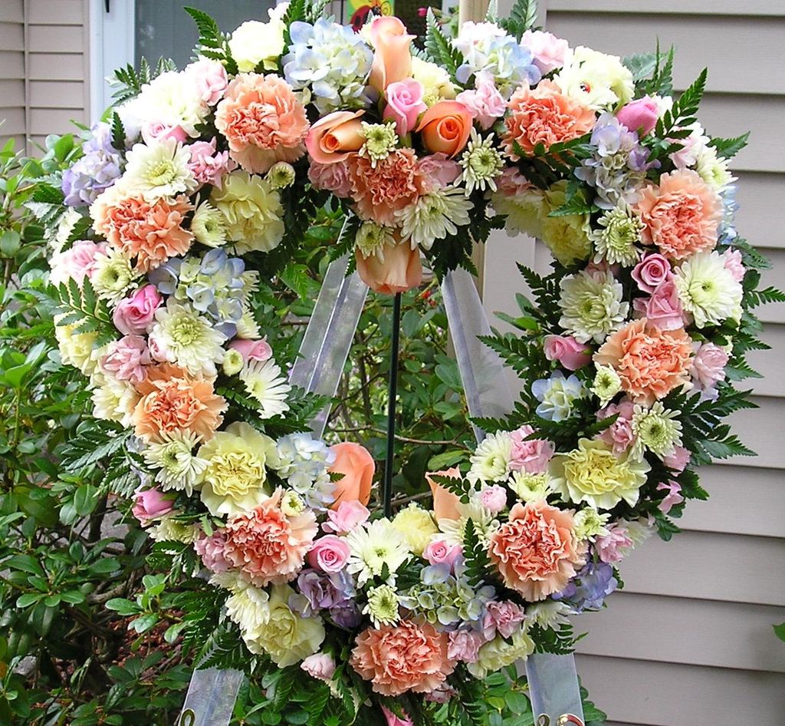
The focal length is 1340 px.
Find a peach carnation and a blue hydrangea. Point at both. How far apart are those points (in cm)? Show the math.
Peach carnation: pixel (402, 658), depth ≈ 96.4 cm
Blue hydrangea: pixel (208, 286), depth ≈ 94.7 cm
Difference in the image plane ≈ 29.9 cm
Depth difference = 96.4 - 94.7 = 1.7 cm
Distance = √(difference in the image plane² + depth difference²) = √(29.9² + 1.7²) = 29.9 cm
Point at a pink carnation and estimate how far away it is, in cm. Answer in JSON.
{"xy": [269, 542], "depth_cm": 94.7}
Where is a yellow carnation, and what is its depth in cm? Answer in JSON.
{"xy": [598, 475], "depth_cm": 98.9}
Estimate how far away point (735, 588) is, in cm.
135.9
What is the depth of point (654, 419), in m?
0.979
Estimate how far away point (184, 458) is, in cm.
94.0
